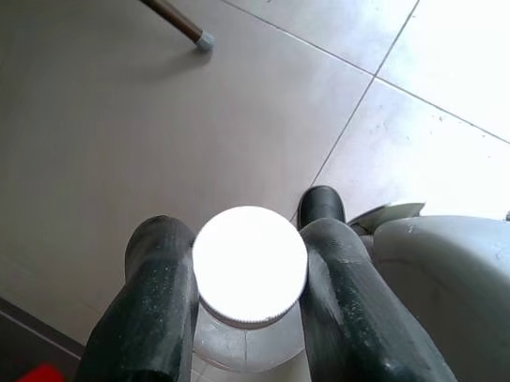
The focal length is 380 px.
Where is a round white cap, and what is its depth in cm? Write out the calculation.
Position in the image: (249, 252)
Edge pixels: (249, 206), (249, 327)
Apparent size = 327 - 206 = 121 px
Real size ~ 2.8 cm
Distance from the camera = focal length * real size / apparent size = 380 * 2.8 / 121 = 8.8 cm
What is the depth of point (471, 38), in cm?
56.8
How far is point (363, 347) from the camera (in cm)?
5.8
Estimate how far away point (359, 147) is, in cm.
62.5
